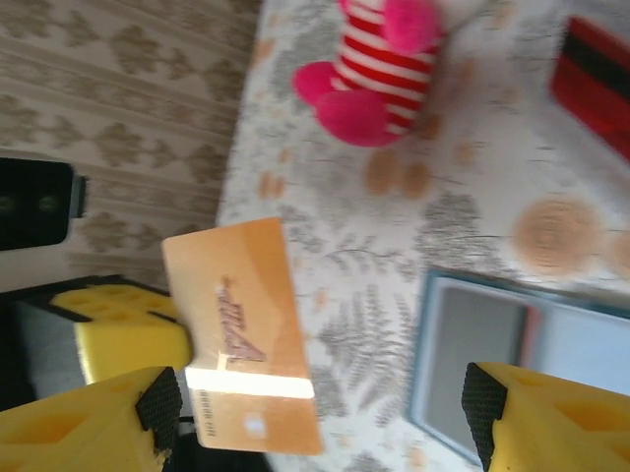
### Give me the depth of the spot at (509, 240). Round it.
22 centimetres

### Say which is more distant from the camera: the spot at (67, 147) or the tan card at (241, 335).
the spot at (67, 147)

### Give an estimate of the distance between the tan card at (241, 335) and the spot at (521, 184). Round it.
17 centimetres

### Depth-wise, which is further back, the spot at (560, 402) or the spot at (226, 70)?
the spot at (226, 70)

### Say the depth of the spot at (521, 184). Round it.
21 centimetres

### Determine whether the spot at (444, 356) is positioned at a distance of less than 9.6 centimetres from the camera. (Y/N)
N

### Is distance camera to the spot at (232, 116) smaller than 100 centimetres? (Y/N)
Y

